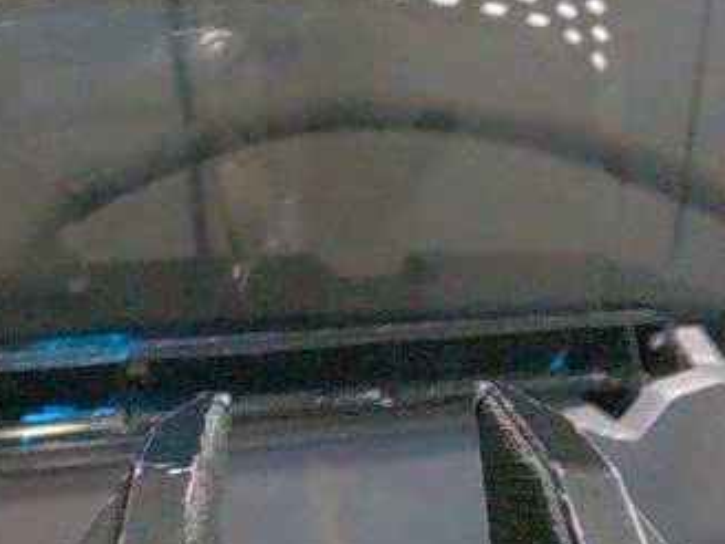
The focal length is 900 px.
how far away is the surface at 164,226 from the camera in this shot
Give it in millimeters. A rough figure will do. 323
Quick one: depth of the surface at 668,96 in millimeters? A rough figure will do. 381
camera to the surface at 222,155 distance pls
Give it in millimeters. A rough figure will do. 323
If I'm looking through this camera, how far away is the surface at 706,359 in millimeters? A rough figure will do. 385
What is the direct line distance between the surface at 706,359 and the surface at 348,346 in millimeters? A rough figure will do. 151
